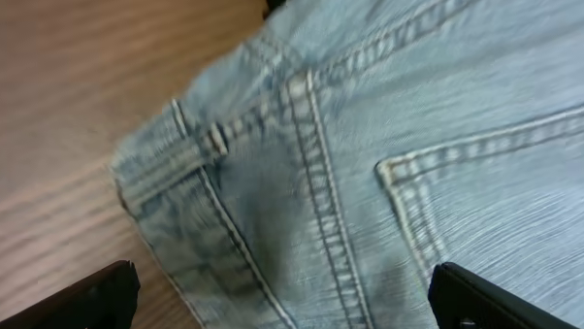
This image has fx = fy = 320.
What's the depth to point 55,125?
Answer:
16.4cm
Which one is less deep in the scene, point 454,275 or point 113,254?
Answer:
point 454,275
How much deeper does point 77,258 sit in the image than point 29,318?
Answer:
9.8cm
